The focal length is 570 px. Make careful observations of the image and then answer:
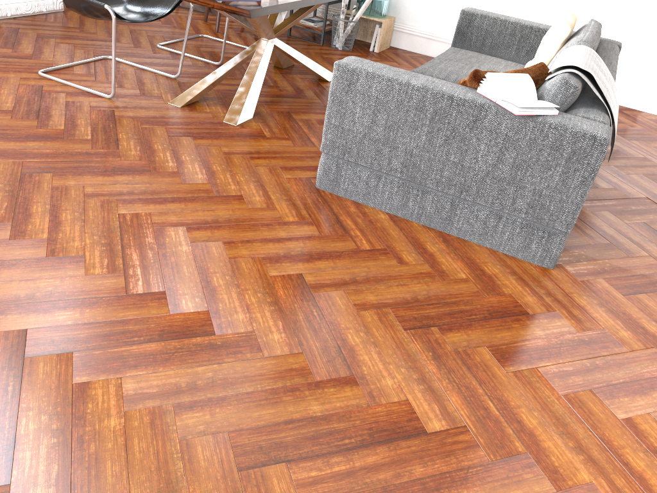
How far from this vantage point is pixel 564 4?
16.9ft

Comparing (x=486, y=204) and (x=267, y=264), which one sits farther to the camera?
(x=486, y=204)

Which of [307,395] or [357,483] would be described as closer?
[357,483]

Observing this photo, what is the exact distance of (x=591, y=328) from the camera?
2272 mm

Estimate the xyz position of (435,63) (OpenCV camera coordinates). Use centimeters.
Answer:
(76, -138, 400)

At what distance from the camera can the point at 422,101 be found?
8.25ft

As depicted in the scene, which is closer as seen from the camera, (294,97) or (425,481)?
(425,481)

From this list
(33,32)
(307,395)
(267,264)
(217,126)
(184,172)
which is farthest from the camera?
(33,32)

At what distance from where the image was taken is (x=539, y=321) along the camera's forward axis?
226 cm

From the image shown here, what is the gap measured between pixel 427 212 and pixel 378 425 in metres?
1.31

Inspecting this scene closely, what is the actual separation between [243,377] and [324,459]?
38 cm

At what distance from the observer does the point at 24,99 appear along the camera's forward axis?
11.0 ft

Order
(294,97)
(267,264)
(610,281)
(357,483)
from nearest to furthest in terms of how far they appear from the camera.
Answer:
(357,483) < (267,264) < (610,281) < (294,97)

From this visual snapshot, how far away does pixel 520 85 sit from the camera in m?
2.45

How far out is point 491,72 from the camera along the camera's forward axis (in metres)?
2.57

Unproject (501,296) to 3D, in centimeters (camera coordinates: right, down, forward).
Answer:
(72, 16, 237)

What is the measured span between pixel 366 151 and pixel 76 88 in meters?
2.08

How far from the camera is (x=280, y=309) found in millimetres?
2080

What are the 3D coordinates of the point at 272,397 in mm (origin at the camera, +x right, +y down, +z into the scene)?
(-170, 421, 1726)

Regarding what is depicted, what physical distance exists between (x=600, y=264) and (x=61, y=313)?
2.34m

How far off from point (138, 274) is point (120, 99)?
1883mm

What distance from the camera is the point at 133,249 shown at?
7.42 feet

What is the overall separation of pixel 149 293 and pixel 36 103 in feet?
6.47
